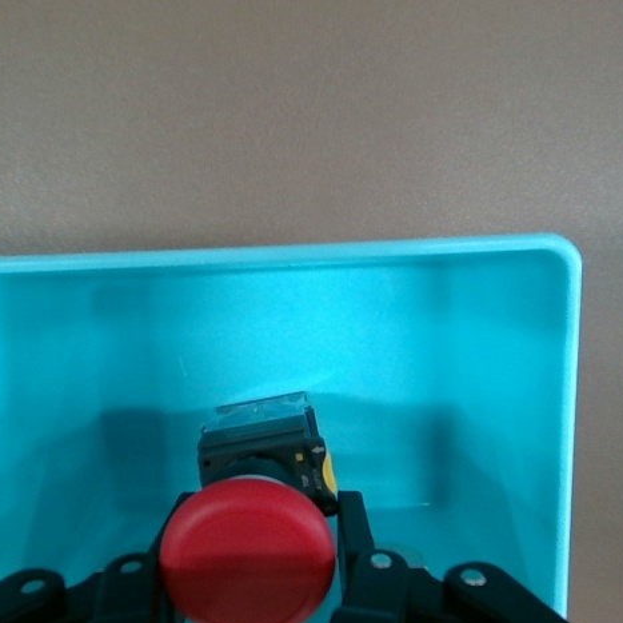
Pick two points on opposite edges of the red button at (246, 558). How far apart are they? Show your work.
Real size ≈ 4.1 cm
Endpoints: (159, 558), (335, 558)
Apparent size = 335 - 159 = 176 px
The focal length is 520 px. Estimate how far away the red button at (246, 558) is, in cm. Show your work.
Distance = focal length · real size / apparent size = 520 · 4.1 / 176 = 12.1 cm
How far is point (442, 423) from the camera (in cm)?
18.7
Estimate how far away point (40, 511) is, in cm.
14.6
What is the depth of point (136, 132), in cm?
17.0
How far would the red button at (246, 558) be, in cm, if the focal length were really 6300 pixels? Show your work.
Distance = focal length · real size / apparent size = 6300 · 4.1 / 176 = 146.8 cm
